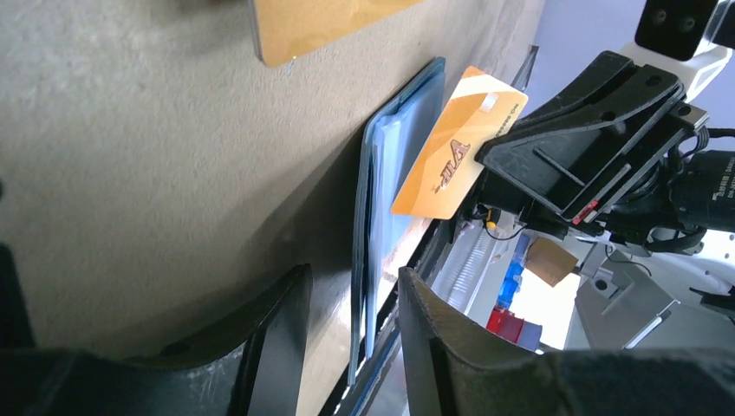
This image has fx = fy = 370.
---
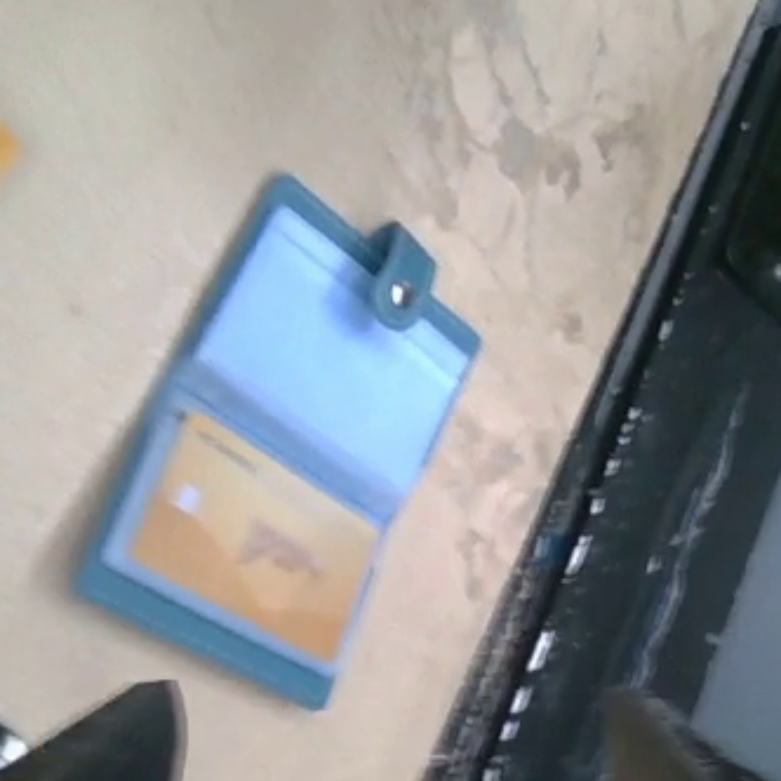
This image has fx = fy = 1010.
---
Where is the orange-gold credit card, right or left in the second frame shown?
left
